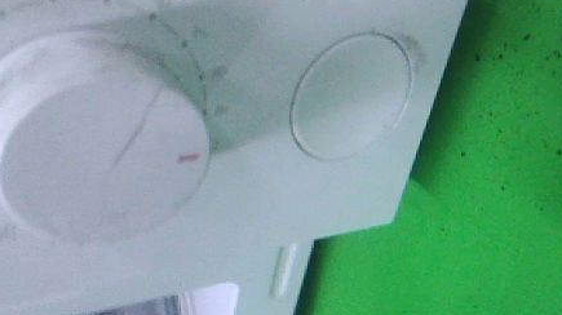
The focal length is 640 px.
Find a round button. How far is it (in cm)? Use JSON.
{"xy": [354, 88], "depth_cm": 15.6}
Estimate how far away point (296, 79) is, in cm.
14.6
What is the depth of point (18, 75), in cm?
10.7
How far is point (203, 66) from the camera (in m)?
0.13
